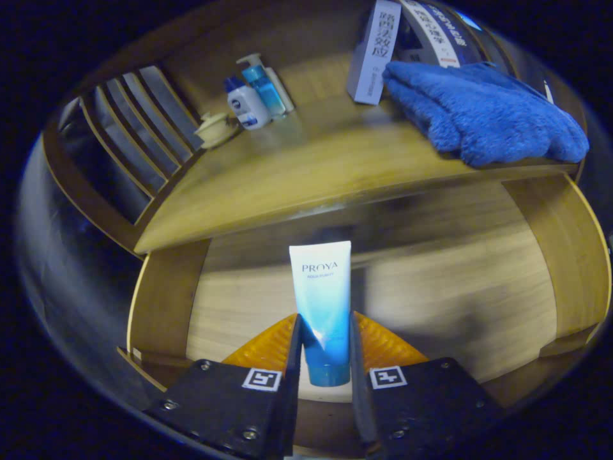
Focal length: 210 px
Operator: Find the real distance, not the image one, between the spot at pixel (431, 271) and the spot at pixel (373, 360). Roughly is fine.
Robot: 16 centimeters
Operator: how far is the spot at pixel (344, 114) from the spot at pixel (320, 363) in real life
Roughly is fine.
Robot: 31 centimeters
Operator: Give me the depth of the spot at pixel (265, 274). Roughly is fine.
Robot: 27 centimeters
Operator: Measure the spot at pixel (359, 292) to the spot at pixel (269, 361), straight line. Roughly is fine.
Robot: 15 centimeters
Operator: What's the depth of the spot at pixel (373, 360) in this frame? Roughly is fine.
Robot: 7 centimeters
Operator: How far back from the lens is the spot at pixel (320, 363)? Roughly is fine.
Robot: 11 centimeters
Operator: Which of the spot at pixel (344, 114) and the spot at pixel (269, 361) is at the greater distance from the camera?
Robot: the spot at pixel (344, 114)
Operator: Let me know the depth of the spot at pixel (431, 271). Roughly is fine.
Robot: 19 centimeters
